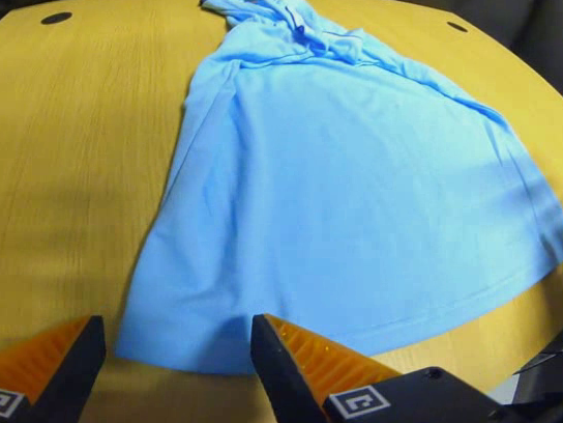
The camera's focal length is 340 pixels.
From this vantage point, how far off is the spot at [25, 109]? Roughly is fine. 9 inches
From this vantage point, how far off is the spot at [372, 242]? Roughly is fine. 8 inches
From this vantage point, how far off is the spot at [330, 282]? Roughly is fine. 7 inches
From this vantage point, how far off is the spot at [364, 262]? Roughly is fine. 7 inches
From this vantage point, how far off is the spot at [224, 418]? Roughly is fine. 5 inches
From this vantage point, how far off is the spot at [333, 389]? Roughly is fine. 4 inches
